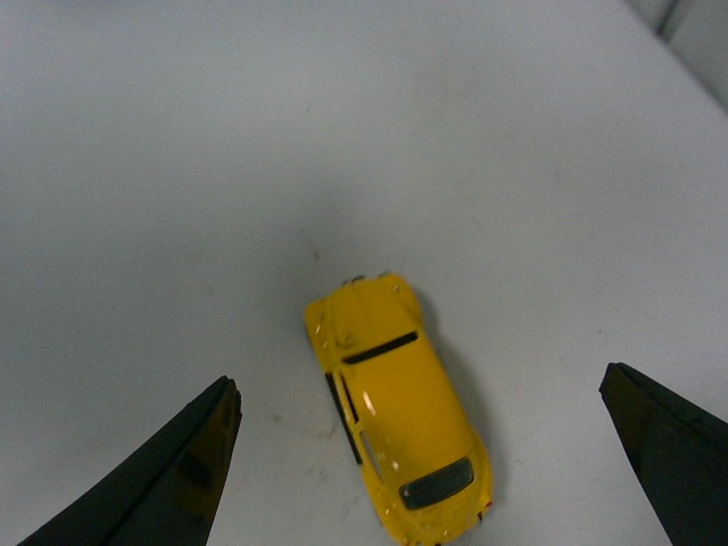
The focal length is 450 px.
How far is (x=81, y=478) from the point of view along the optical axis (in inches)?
7.14

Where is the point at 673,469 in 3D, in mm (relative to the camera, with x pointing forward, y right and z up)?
(79, 54, -33)

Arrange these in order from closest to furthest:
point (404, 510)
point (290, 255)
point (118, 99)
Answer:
point (404, 510)
point (290, 255)
point (118, 99)

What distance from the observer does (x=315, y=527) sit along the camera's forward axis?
0.171m

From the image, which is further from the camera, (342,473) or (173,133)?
(173,133)

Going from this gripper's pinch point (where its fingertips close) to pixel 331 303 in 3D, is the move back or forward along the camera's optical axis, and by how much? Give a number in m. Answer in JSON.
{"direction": "forward", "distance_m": 0.096}

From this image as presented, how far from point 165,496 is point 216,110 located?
0.234 meters

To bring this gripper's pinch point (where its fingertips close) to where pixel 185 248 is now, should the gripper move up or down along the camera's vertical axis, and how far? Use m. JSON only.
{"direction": "up", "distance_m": 0.037}

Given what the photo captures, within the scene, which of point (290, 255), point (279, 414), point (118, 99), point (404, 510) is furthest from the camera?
point (118, 99)

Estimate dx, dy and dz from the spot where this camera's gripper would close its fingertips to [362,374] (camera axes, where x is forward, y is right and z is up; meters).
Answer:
(0.077, -0.009, -0.015)

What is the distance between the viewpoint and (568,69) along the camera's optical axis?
0.934ft

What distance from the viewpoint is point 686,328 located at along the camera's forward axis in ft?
0.698

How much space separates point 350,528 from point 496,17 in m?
0.320

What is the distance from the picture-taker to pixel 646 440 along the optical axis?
85 millimetres

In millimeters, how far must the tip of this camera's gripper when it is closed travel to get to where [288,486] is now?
104

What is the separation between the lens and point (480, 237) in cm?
23.1

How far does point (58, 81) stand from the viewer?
0.268m

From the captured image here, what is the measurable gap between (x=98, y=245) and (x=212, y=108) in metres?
0.101

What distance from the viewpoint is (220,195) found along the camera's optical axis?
0.234 meters

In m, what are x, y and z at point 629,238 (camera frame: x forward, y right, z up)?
(0.233, 0.137, 0.021)

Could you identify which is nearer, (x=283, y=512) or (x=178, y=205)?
(x=283, y=512)

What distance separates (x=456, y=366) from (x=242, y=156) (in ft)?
0.517

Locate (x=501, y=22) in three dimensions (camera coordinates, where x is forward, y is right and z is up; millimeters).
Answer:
(305, 93, 174)

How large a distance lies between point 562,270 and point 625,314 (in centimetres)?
3.5

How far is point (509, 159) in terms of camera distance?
0.253 metres

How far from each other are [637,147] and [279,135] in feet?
0.675
